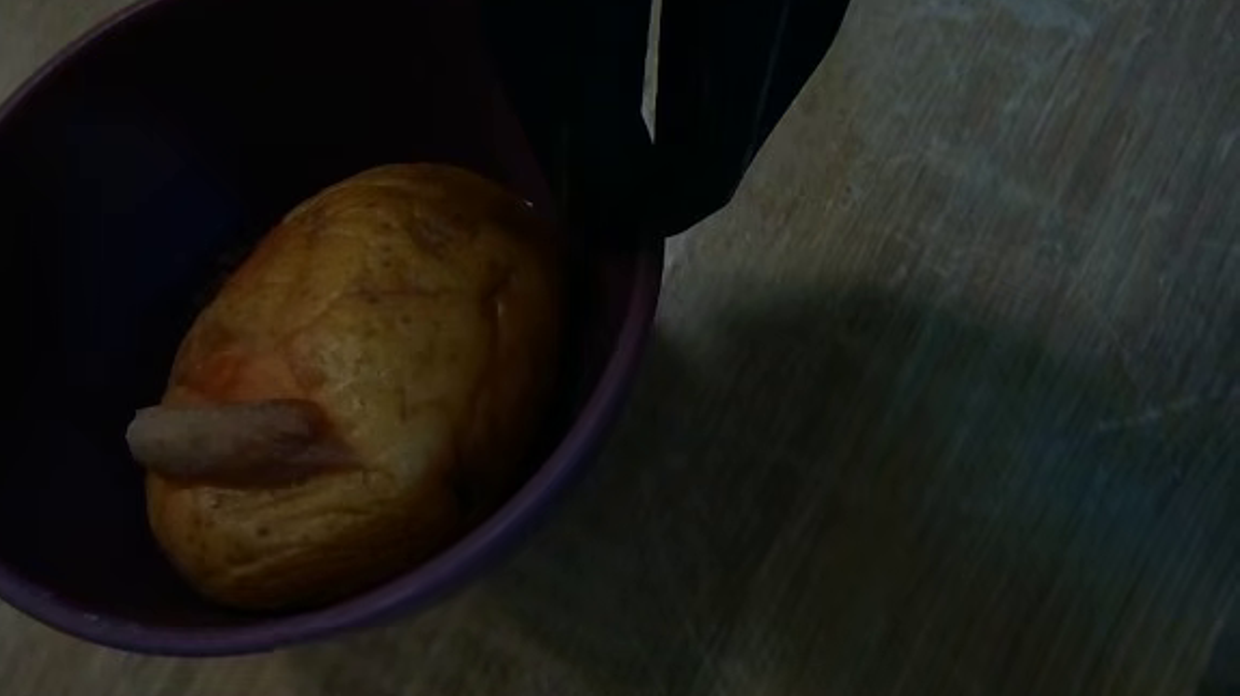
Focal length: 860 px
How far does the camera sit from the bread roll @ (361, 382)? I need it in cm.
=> 10.9cm.
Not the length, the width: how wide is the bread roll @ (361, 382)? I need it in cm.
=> Around 4.8cm across.
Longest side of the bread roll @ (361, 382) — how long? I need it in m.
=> That's around 0.070m.
